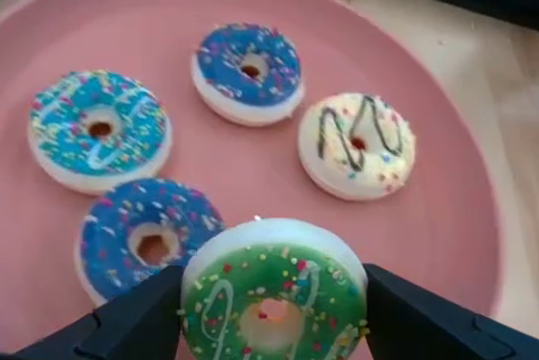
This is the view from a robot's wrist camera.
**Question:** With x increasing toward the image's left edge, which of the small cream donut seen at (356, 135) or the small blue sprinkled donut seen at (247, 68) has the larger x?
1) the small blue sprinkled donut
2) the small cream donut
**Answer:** 1)

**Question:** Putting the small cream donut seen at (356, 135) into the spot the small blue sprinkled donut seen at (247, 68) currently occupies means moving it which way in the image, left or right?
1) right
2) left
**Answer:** 2)

